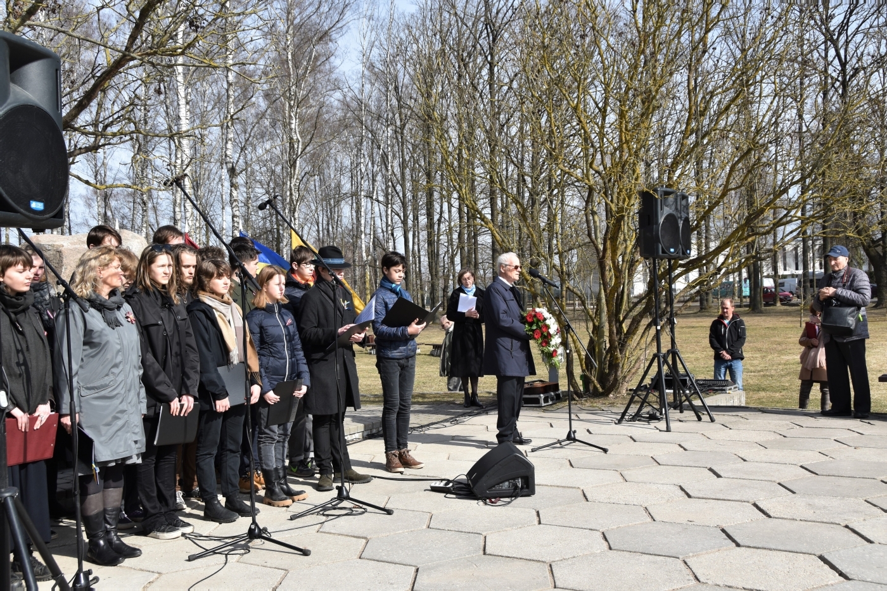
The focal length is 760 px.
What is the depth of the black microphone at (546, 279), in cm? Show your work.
Edges: (529, 268), (559, 289)
Actual size across the line of sight ≈ 32.6 cm
Apparent size = √((559 − 529)² + (289 − 268)²) = 37 px
Depth = focal length × actual size / apparent size = 760 × 32.6 / 37 = 669.6 cm
